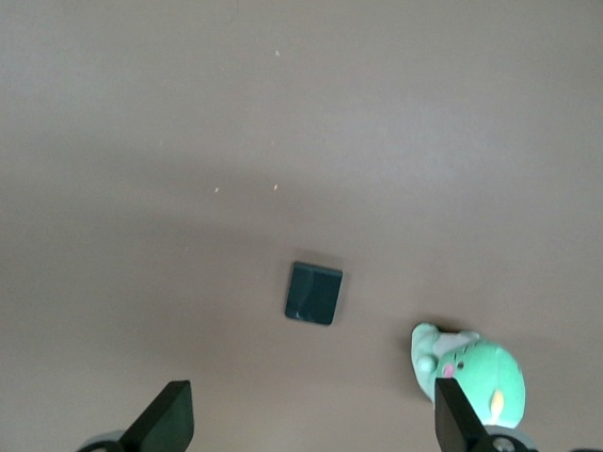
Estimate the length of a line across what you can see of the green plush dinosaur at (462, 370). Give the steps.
True span ≈ 16.0 cm
Edges: (412, 347), (524, 399)
Span in the image = √((524 − 412)² + (399 − 347)²) = 123 px
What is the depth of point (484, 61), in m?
0.55
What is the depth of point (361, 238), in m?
0.59
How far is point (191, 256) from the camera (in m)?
0.60
